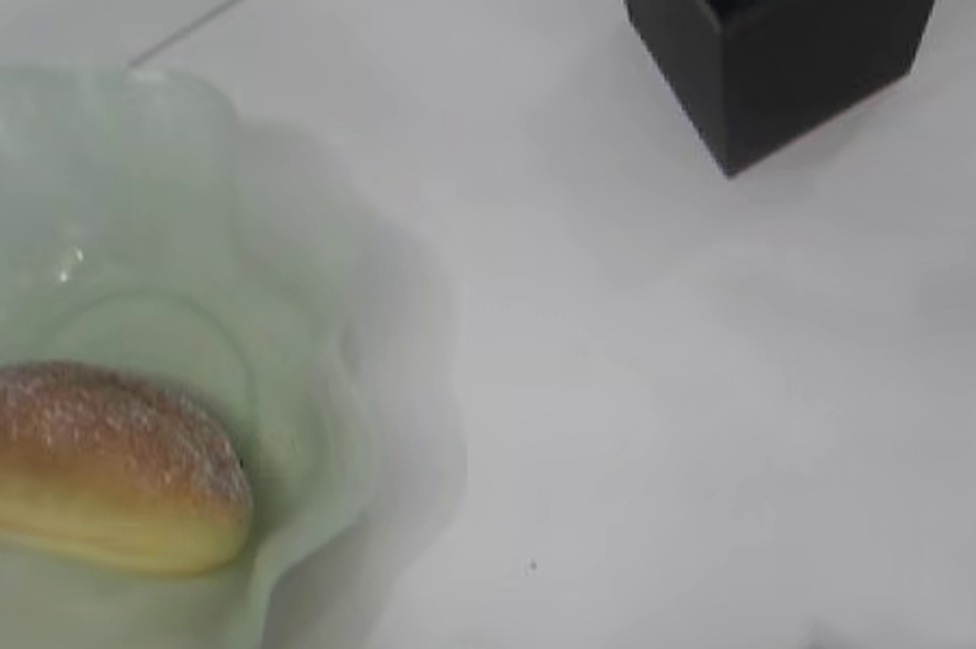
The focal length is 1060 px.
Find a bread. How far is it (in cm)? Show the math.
Position in the image: (66, 457)
Endpoints: (63, 552), (105, 371)
Size in the image = sqrt((105 - 63)^2 + (552 - 371)^2) = 186 px
Physical size: about 5.7 cm
Distance from the camera = focal length * physical size / size in the image = 1060 * 5.7 / 186 = 32.5 cm
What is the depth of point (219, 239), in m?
0.367
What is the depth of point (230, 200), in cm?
35.2
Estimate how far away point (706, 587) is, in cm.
35.0
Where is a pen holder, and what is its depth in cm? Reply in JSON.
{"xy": [762, 50], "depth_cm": 28.3}
